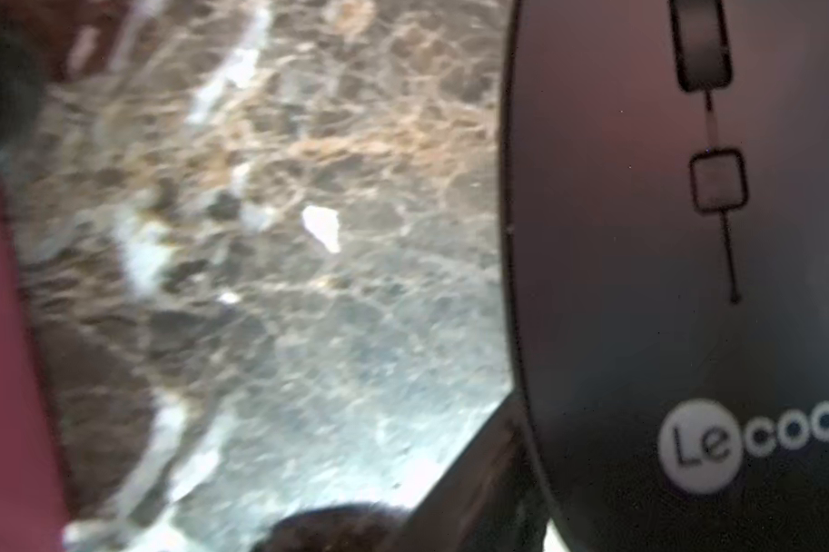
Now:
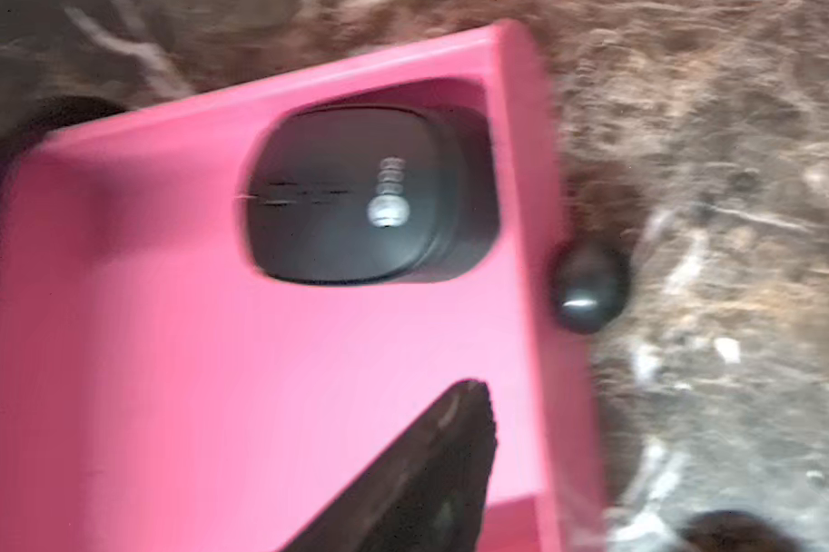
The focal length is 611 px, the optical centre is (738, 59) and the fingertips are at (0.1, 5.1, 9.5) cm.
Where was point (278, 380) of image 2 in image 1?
out of view
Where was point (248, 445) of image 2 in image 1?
out of view
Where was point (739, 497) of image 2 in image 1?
[349, 485]
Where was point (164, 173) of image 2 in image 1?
out of view
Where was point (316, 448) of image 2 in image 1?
out of view
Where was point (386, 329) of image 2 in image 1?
out of view
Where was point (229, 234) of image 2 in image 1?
out of view
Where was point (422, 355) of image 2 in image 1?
out of view
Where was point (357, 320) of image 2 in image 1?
out of view
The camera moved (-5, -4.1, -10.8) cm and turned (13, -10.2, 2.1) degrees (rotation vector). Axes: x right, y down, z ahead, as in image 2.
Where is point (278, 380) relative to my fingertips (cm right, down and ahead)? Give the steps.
Match in image 1: out of view, so can't triangulate
Estimated depth ~ 22.3 cm
Right of the camera ~ -16.9 cm
Down from the camera ~ 10.9 cm
Offset = (right, down, depth) - fingertips = (-16.9, 10.9, 22.3) - (0.1, 5.1, 9.5) = (-17.0, 5.8, 12.8) cm
Between the fingers? no
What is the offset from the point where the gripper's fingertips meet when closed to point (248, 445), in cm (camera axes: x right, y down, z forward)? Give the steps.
Match in image 1: out of view, so can't triangulate
Estimated depth ~ 21.9 cm
Right of the camera ~ -17.7 cm
Down from the camera ~ 12.9 cm
Offset = (right, down, depth) - fingertips = (-17.7, 12.9, 21.9) - (0.1, 5.1, 9.5) = (-17.8, 7.8, 12.4) cm
Between the fingers? no
